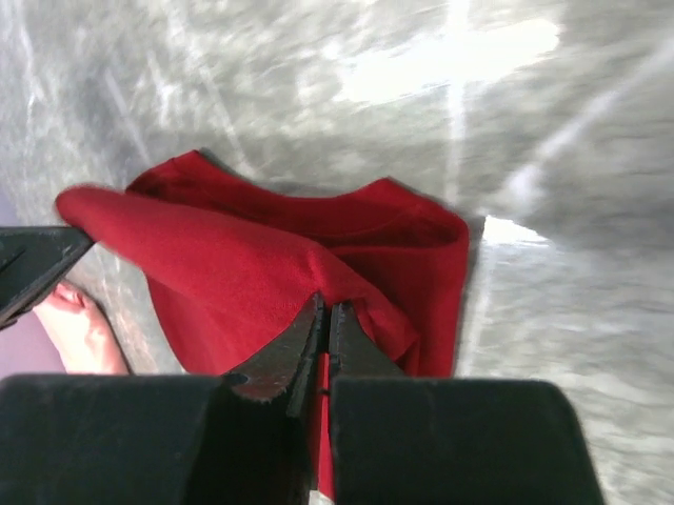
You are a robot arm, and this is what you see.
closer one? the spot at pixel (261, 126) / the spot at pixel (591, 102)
spot at pixel (591, 102)
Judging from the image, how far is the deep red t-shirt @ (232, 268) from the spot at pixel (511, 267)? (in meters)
0.116
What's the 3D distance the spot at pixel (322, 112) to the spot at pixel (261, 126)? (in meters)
0.044
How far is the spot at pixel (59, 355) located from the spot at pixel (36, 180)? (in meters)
0.369
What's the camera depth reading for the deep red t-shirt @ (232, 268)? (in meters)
0.178
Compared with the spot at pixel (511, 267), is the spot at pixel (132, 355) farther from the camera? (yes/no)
yes
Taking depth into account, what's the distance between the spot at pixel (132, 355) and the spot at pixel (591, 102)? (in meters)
0.590
